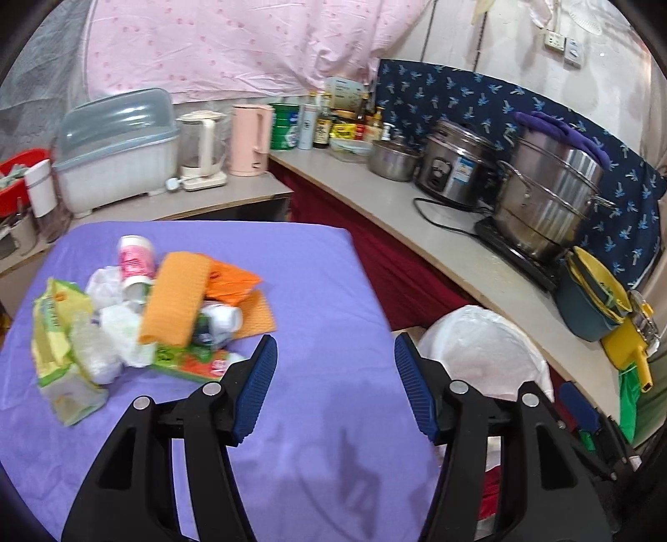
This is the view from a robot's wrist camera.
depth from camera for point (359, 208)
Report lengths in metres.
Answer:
0.607
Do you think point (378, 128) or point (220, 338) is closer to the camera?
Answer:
point (220, 338)
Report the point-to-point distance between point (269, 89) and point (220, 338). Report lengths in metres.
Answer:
0.972
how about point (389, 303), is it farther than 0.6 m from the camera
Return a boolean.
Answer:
true
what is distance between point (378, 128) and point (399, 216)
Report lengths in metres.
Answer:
0.638
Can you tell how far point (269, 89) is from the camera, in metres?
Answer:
0.804
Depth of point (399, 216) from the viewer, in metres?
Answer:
0.604
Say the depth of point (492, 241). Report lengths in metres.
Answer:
0.563
